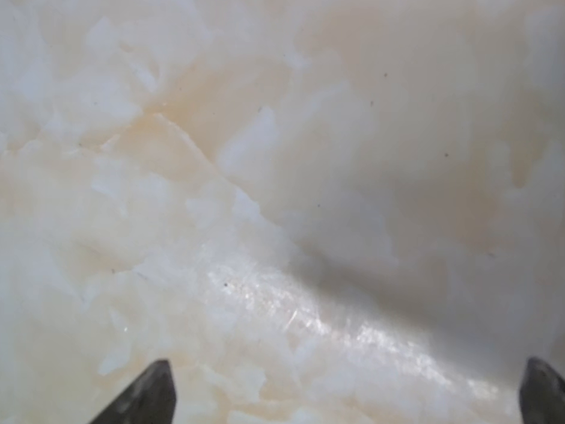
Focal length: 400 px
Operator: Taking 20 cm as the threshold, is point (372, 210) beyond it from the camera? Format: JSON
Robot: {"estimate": false}
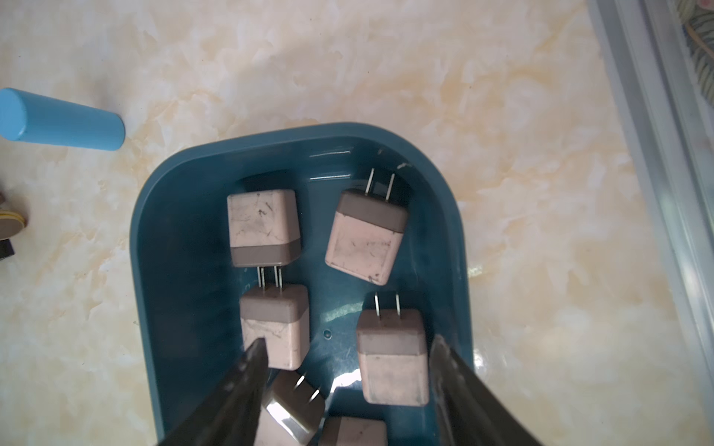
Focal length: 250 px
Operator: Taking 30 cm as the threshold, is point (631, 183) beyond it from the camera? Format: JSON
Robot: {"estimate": false}
